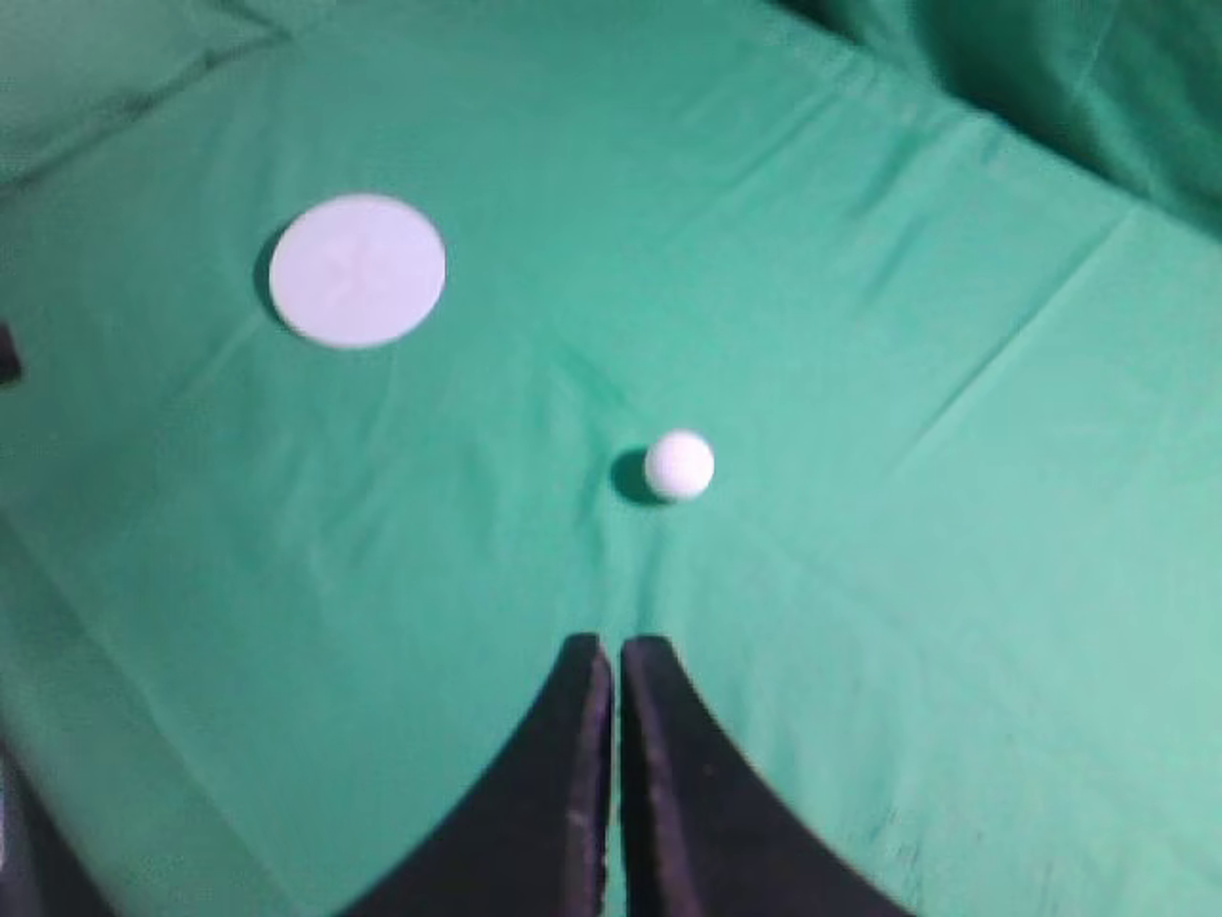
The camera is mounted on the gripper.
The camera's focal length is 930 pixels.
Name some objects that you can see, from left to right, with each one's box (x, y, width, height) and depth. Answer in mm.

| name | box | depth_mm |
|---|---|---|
| white round disc | [269, 193, 176, 155] | 668 |
| white ball | [643, 430, 71, 71] | 545 |

